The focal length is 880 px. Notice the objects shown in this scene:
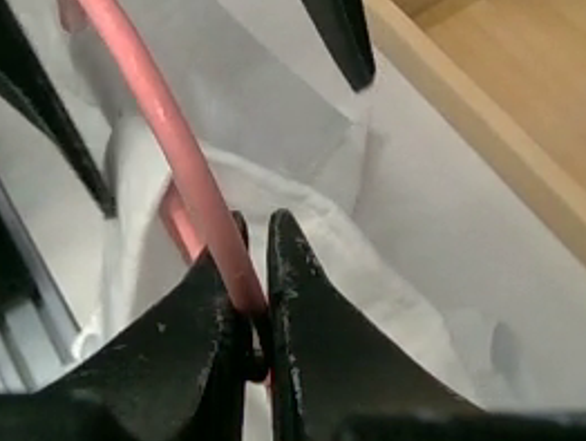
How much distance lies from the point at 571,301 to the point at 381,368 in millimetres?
539

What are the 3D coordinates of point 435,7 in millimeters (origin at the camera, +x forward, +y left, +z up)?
(722, -119, 178)

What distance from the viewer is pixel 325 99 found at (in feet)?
2.259

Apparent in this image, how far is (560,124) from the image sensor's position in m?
0.657

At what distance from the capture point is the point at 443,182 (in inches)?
25.62

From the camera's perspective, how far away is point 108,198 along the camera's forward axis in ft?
0.757

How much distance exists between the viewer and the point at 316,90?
700 mm

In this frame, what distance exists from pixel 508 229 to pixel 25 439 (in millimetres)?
614

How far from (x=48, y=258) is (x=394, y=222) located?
26.2 cm

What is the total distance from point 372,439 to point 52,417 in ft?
0.042

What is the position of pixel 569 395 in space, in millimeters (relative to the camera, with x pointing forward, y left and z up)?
(567, -172, -107)

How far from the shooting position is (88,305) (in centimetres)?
64.6

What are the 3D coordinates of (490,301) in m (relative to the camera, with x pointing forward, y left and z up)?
(0.603, -0.133, -0.053)

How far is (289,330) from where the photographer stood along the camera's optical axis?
96mm

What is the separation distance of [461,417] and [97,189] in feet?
0.669

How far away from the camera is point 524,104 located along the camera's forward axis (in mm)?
670

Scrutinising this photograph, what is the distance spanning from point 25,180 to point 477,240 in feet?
1.182

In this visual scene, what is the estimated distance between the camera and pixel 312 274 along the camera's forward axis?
0.377 ft
